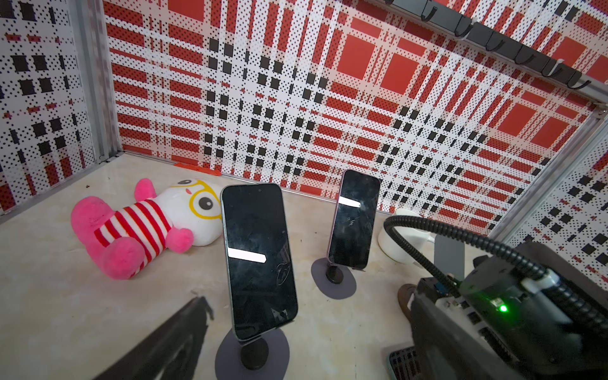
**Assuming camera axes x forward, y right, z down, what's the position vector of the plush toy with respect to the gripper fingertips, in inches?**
(8.6, -7.7, -0.2)

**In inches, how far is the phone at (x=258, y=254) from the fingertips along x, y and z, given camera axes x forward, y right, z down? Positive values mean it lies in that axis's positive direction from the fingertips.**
(5.5, -2.1, 0.6)

